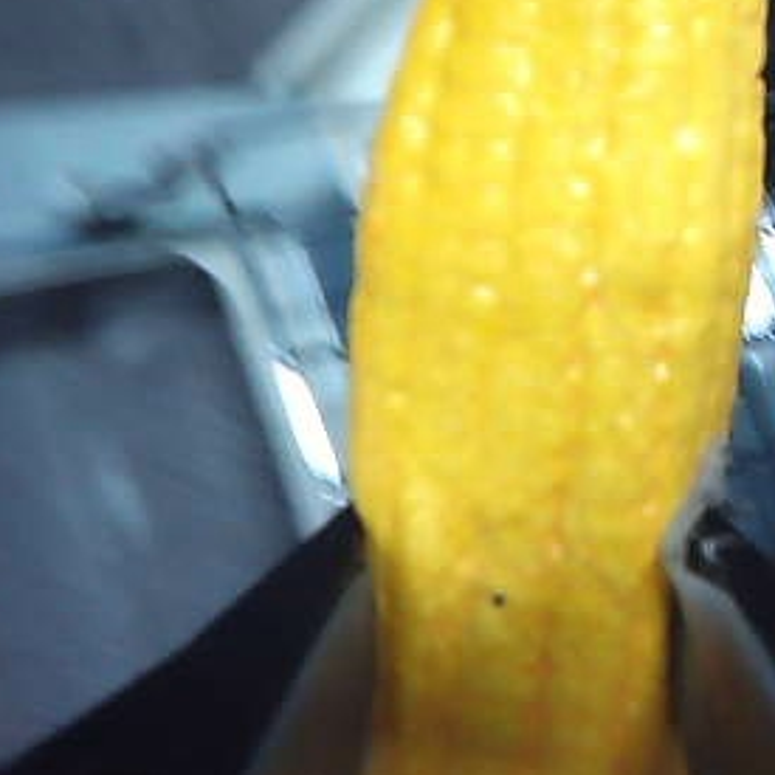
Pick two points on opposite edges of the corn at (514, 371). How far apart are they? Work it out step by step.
Physical span ≈ 3.5 cm
Opposite edges: (354, 353), (732, 396)
Span in pixels = sqrt((732 - 354)^2 + (396 - 353)^2) = 380 px
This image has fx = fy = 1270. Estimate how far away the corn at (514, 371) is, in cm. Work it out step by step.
Depth = focal length * physical span / span in pixels = 1270 * 3.5 / 380 = 11.7 cm
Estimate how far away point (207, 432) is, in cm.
28.6
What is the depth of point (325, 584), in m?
0.109
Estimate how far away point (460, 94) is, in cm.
11.0
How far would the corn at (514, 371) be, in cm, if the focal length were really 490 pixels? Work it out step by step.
Depth = focal length * physical span / span in pixels = 490 * 3.5 / 380 = 4.5 cm
